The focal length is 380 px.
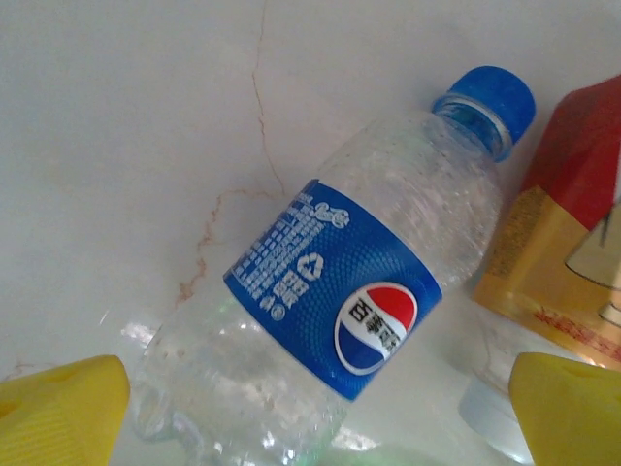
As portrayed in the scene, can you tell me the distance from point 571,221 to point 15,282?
0.197 m

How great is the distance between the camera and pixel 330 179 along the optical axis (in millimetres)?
111

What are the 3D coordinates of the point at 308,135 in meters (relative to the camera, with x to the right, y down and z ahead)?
(-0.001, -0.038, 0.149)

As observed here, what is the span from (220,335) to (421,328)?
0.311ft

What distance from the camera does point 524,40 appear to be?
15.4 centimetres

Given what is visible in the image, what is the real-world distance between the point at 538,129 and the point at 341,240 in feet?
0.371

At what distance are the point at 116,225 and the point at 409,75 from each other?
0.422 feet

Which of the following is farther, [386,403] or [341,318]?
[386,403]

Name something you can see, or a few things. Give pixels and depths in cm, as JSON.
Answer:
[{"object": "blue-label bottle", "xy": [340, 321], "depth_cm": 9.8}, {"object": "red-and-gold carton", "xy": [563, 215], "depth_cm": 11.9}, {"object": "white cap", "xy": [485, 420], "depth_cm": 13.0}]

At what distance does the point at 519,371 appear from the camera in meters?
0.090

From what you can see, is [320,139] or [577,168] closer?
[577,168]

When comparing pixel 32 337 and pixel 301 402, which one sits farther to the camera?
pixel 32 337

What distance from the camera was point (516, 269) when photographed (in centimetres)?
12.6

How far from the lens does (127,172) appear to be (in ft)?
0.474

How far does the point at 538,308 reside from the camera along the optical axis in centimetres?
11.7

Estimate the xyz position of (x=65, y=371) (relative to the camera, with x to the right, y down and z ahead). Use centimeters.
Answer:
(-5.4, 3.0, 8.3)

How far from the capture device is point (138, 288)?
149 millimetres

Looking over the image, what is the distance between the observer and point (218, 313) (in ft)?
0.341
